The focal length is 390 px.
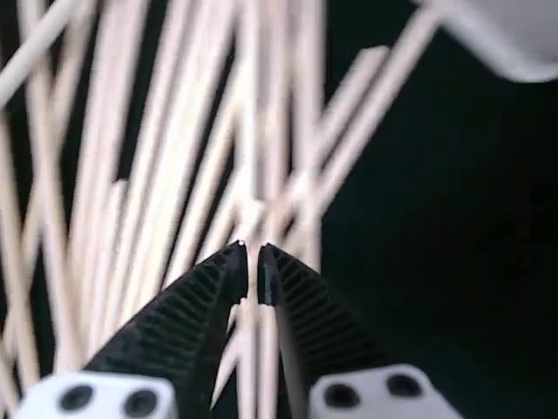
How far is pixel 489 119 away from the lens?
0.466ft

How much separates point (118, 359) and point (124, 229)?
75 millimetres

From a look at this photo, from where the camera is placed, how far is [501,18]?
0.13m

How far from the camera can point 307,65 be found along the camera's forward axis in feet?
0.45

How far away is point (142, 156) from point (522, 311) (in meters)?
0.16

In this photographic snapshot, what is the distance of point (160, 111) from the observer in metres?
0.14

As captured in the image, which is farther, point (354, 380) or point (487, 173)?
point (487, 173)

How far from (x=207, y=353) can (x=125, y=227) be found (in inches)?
2.96

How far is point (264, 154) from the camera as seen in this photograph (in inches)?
5.72

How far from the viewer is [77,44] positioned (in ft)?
0.45

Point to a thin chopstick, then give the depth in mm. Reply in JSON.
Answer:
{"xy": [248, 350], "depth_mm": 160}

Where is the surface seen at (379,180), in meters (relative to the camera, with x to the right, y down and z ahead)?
(0.039, -0.009, 0.148)

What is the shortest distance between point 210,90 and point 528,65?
0.11m

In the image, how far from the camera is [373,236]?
153 mm

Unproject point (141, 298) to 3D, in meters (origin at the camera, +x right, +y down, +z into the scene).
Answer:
(-0.053, 0.038, 0.158)

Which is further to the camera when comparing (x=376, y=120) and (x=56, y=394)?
(x=376, y=120)

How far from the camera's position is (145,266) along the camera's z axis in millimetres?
154
